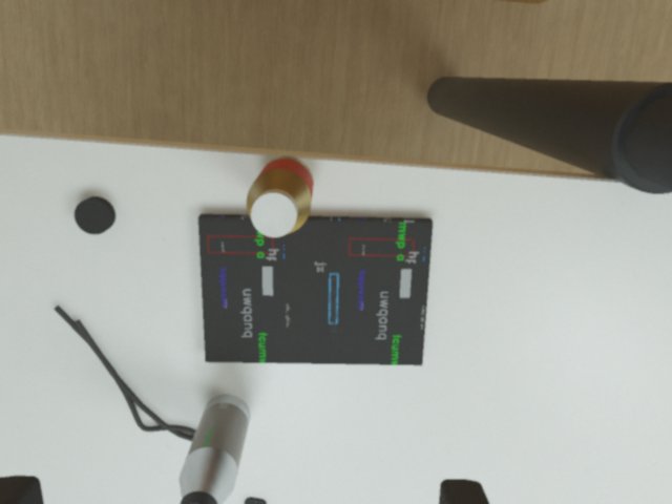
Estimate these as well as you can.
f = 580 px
### Give the along-axis distance from the fingertip plane to the spot at <305, 212>. Tell me briefly.
About 31.9 cm, forward only.

### What advance is still needed to bring the fingertips level with the bottle near <280, 196>? Tell me briefly.
Close to 29.1 cm.

### Where does the bottle near <215, 452> sit laterally compared with the fingertips? Tell me briefly.
Maybe 8.2 cm to the left.

### Along the line the hand is pointing, how far ahead of the fingertips does the bottle near <215, 452> lie? Tell me briefly.
The bottle near <215, 452>: 31.9 cm.

